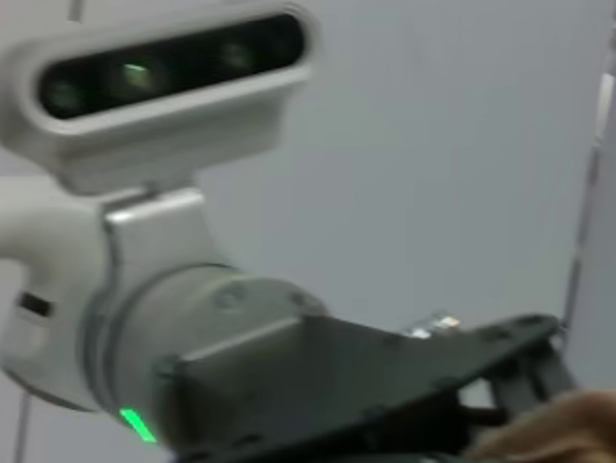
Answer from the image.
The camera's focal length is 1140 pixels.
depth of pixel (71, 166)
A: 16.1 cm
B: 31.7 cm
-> B
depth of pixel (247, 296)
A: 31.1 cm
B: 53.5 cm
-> A
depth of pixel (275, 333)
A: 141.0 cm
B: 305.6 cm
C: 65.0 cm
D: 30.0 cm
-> D
